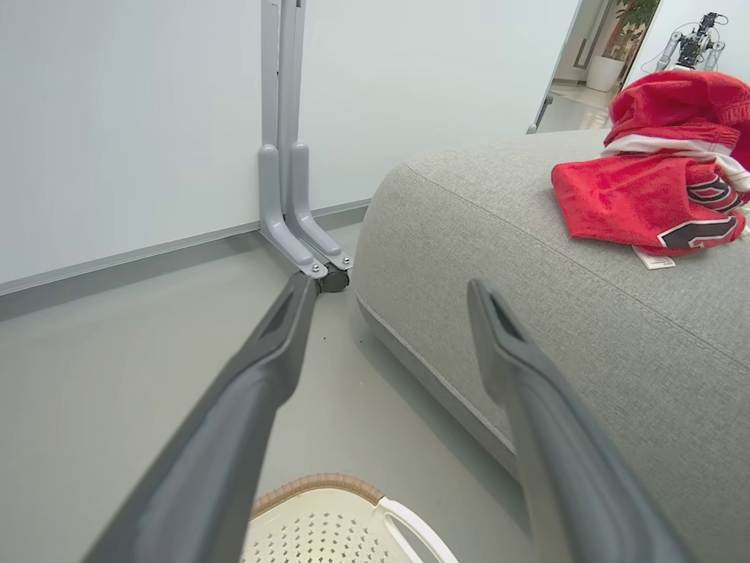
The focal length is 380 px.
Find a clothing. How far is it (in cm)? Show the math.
Location: (661, 180)
Edges: (646, 252), (683, 69)
Apparent span = sqrt((683 - 646)^2 + (252 - 69)^2) = 187 px
Physical span ≈ 16.5 cm
Depth = focal length * physical span / apparent span = 380 * 16.5 / 187 = 33.5 cm
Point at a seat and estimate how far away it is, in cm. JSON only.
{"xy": [661, 375], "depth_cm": 29.7}
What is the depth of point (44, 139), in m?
0.483
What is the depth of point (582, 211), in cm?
35.7
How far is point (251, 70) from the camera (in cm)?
62.4
